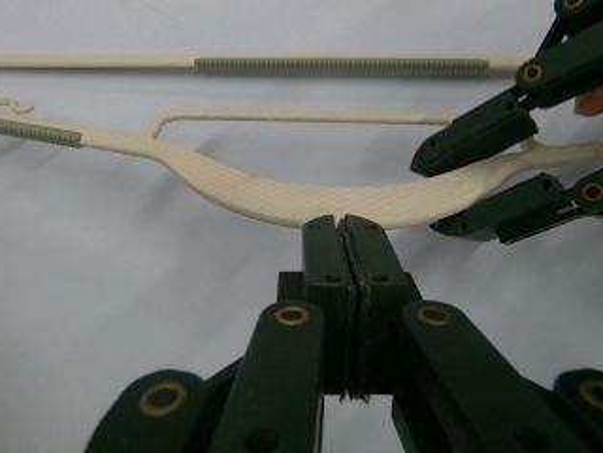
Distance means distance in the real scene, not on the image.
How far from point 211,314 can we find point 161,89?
0.409ft

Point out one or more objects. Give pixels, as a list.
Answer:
- hanger [228,184]

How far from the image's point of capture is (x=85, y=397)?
0.15 meters

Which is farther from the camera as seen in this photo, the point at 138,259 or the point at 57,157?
the point at 57,157

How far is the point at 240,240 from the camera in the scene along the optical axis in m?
0.18

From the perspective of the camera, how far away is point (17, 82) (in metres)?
0.22

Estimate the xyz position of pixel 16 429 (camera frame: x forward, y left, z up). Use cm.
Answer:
(15.1, 10.7, -7.6)

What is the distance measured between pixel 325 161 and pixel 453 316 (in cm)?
13.7

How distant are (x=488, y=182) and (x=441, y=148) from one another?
0.02m

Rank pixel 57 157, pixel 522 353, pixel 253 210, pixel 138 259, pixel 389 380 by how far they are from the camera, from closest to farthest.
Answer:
1. pixel 389 380
2. pixel 253 210
3. pixel 522 353
4. pixel 138 259
5. pixel 57 157

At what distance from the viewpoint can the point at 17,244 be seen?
0.18 meters

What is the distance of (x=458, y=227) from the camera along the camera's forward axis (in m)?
0.13

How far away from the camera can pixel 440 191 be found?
0.13 metres

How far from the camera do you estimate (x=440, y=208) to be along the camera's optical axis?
0.409 ft

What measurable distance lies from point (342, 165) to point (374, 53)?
2.76 inches

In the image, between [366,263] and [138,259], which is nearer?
[366,263]

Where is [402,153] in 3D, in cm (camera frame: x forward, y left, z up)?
(19.3, -4.7, 3.4)

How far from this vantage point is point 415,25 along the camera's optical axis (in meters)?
0.23
